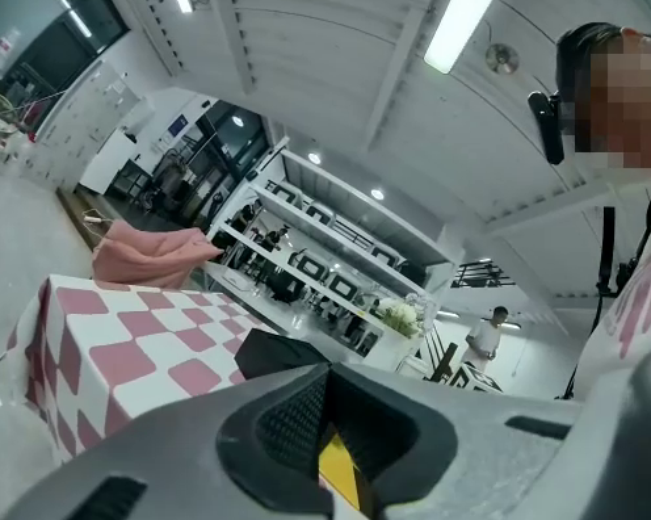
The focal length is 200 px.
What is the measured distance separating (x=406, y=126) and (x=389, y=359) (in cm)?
233.6

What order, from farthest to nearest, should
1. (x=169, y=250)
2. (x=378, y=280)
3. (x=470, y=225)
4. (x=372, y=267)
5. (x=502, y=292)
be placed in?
(x=502, y=292), (x=470, y=225), (x=378, y=280), (x=372, y=267), (x=169, y=250)

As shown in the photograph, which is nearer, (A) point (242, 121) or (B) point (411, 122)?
(B) point (411, 122)

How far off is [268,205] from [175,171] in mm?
3881

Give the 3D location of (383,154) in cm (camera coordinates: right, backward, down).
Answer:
(76.7, -240.0, -140.1)

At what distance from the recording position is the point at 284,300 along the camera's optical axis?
2.904 metres

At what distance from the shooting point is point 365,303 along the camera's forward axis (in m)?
1.750

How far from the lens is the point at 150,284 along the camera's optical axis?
987 millimetres

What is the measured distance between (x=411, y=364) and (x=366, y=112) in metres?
2.517

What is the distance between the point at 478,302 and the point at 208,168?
28.452 feet

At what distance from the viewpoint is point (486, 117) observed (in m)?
1.243

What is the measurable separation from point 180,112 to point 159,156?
1051mm

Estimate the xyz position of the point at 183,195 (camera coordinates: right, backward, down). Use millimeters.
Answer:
(-3677, -4378, -1713)

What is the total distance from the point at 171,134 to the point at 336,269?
463.0 centimetres

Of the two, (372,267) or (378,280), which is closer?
(372,267)

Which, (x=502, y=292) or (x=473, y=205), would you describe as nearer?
(x=473, y=205)

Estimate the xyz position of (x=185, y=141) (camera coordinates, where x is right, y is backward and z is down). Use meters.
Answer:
(-3.343, -3.795, -2.889)

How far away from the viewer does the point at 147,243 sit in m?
1.225

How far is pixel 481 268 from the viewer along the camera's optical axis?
15.901ft

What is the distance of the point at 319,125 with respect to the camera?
2408 mm

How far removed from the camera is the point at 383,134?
7.115ft

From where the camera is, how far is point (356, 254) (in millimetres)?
1698

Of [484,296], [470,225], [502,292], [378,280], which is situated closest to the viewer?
[378,280]
